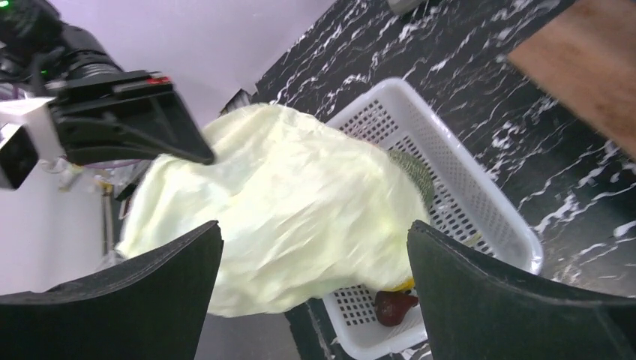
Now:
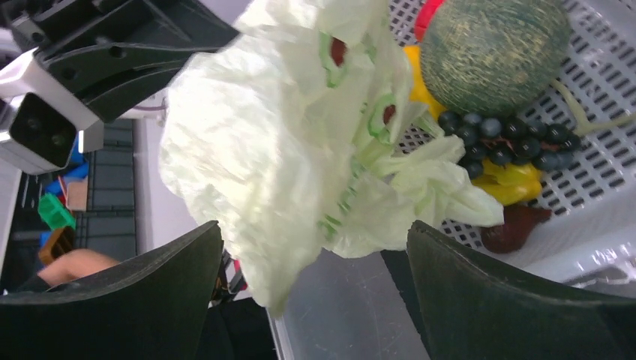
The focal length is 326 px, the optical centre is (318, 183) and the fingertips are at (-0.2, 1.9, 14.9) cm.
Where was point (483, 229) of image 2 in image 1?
[379, 307]
